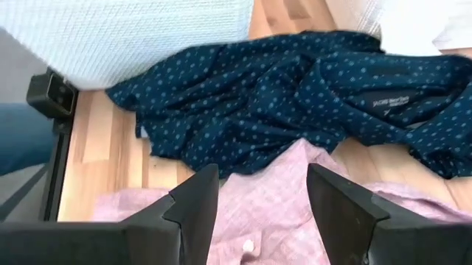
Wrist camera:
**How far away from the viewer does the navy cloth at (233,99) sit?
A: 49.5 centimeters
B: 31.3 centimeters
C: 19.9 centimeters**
B

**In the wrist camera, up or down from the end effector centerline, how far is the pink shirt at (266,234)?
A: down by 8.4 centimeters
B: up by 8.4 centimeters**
A

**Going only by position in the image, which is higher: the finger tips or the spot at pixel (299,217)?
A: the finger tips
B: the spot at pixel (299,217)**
A

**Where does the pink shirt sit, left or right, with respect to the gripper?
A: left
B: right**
B

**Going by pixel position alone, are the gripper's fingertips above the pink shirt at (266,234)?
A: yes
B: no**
A

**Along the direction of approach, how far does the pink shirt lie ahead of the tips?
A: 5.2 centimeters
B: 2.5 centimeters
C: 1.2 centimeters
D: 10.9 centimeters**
A

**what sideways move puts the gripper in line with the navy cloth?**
Left by 1.9 centimeters

